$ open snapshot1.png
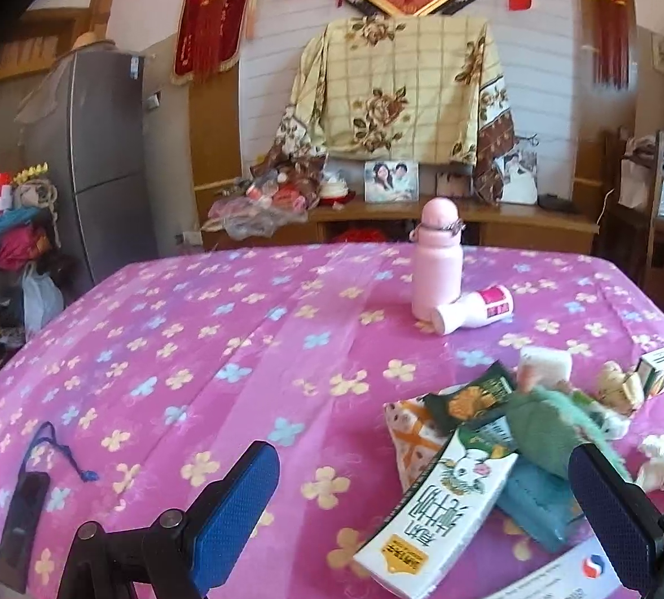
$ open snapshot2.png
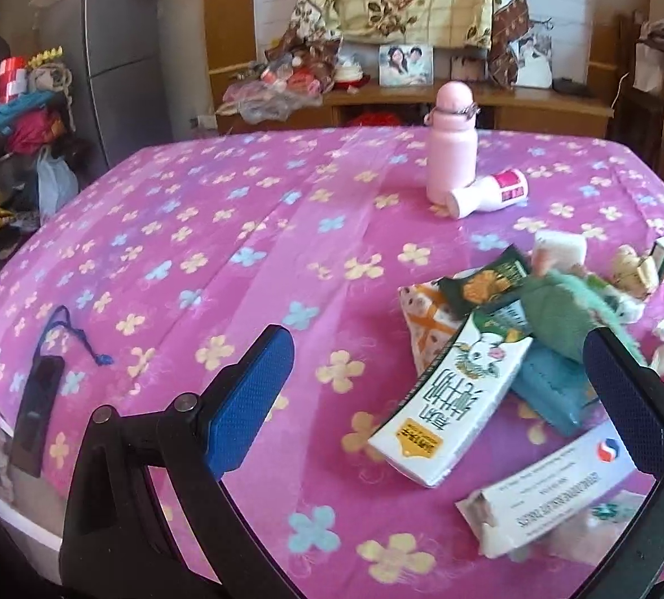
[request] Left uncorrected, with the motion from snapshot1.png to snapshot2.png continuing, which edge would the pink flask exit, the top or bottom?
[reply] Top.
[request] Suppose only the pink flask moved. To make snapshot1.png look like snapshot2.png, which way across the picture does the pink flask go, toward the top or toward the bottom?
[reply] Toward the top.
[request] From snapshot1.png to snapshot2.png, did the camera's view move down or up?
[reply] Down.
